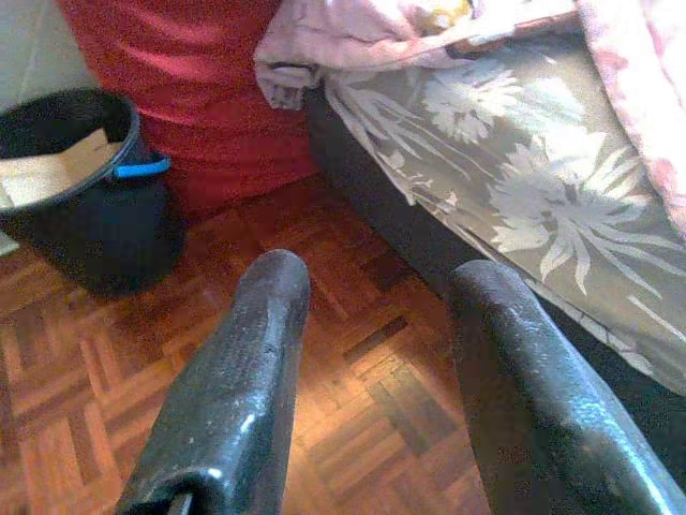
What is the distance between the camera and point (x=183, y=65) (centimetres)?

Its depth is about 69.5 centimetres.

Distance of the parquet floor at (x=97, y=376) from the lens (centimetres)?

74.6 centimetres or so.

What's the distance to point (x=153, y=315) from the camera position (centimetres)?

Its depth is about 80.4 centimetres.

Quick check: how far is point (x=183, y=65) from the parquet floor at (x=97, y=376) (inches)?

Estimated: 21.5 inches.

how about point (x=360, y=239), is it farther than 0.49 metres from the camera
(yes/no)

yes

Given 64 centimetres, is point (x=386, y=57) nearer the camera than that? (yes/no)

yes

